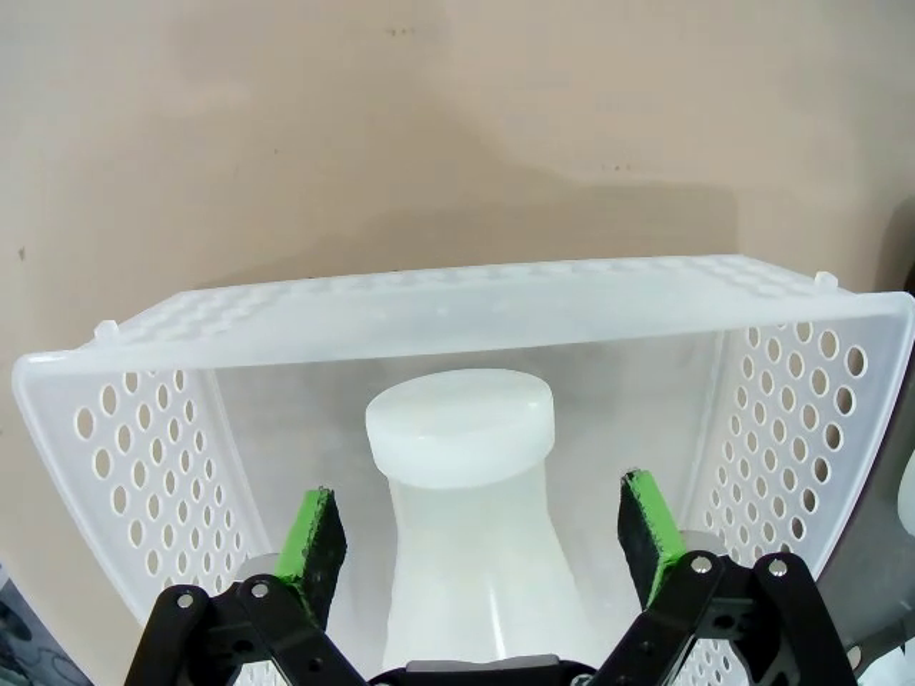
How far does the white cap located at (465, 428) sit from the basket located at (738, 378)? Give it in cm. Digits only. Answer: 10.8
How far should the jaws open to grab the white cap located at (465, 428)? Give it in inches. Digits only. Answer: 1.9
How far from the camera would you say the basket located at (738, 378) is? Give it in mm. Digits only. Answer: 168
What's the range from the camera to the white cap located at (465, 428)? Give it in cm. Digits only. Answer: 12.6
